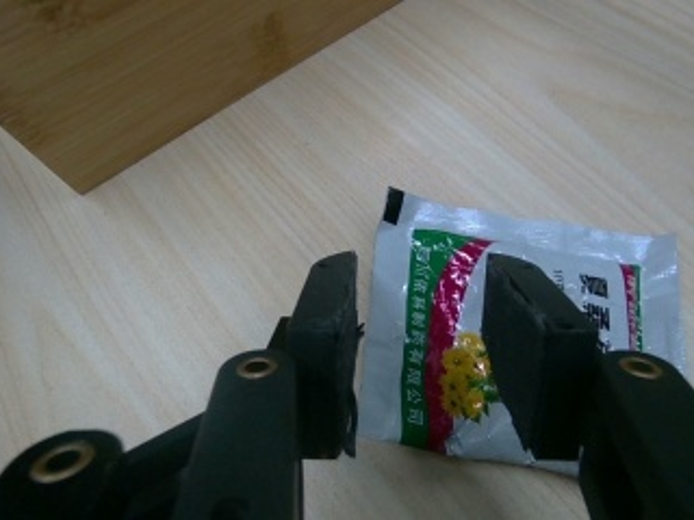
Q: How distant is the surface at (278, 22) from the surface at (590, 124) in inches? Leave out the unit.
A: 4.4
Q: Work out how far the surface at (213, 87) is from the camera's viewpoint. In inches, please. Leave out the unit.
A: 6.6
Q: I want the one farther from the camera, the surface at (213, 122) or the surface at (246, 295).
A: surface at (213, 122)
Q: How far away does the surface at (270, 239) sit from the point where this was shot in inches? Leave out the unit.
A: 5.9
